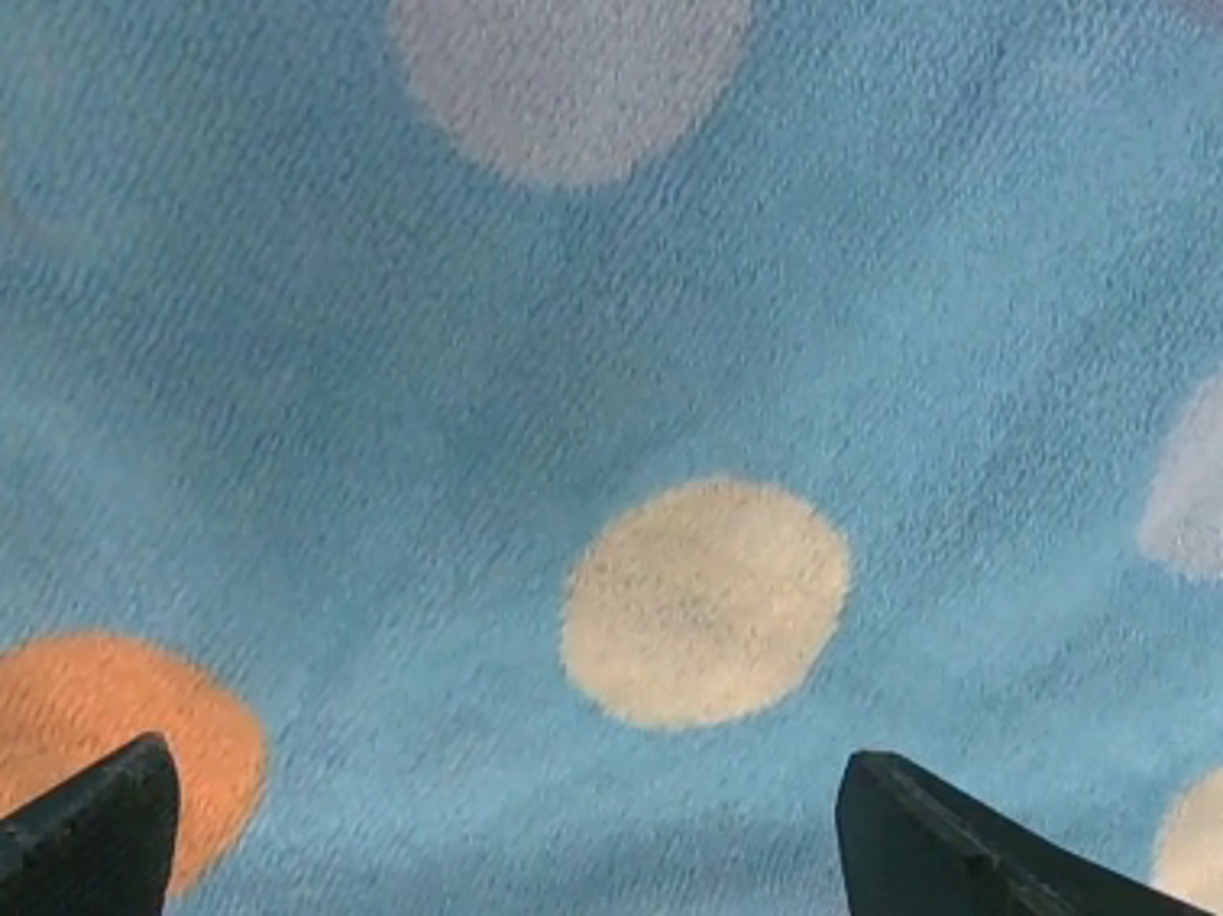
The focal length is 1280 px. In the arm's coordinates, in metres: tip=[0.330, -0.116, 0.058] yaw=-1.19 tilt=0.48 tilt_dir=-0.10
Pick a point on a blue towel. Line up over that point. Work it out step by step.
Blue towel: pixel (532, 344)
Spot straight below the gripper: (447, 609)
Offset right in the picture ≈ 0.012 m
Offset up in the picture ≈ 0.039 m
Picture right, in the arm's axes = (cos(yaw), sin(yaw)) = (cos(-1.19), sin(-1.19)) = (0.372, -0.928)
Picture up, in the arm's axes = (-sin(yaw), cos(yaw)) = (0.928, 0.372)
Move = offset right × picture right + offset up × picture up = 0.012 × (0.372, -0.928) + 0.039 × (0.928, 0.372) = (0.041, 0.003) m
Goal = tip + move = (0.330, -0.116) + (0.041, 0.003) = (0.371, -0.113) m
Distance to move = √(0.041² + 0.003²) = 0.041 m
Already lined up (within 0.02 m)? 0.041 ≥ 0.02, so no
